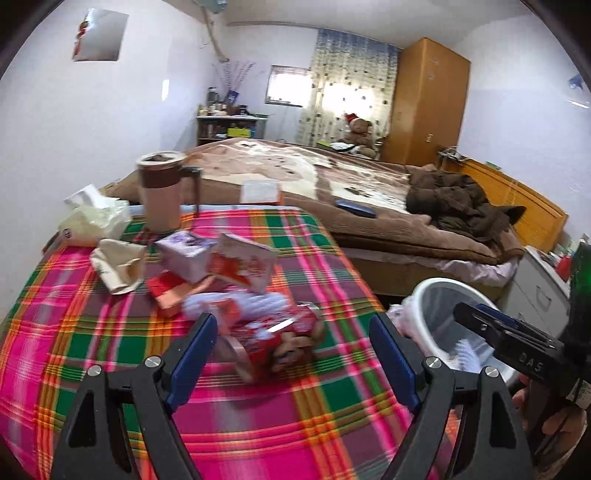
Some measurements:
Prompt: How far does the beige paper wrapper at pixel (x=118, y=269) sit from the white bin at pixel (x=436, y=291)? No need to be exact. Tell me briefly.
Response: Straight line: 53 cm.

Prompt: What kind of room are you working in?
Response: You are working in a bedroom.

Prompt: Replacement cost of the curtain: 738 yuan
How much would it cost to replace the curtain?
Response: 738 yuan

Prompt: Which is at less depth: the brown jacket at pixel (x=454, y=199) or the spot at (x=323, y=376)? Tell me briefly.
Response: The spot at (x=323, y=376) is closer to the camera.

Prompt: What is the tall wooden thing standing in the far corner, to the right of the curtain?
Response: It is a brown wardrobe.

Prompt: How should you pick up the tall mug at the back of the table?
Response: Grip it firmly by its handle or body and keep it upright in case there is liquid inside.

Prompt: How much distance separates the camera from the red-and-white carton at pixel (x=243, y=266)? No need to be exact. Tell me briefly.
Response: Roughly 24 cm from the viewpoint.

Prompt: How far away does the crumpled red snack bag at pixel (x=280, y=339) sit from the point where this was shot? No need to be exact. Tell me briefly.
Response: Looks like 18 cm.

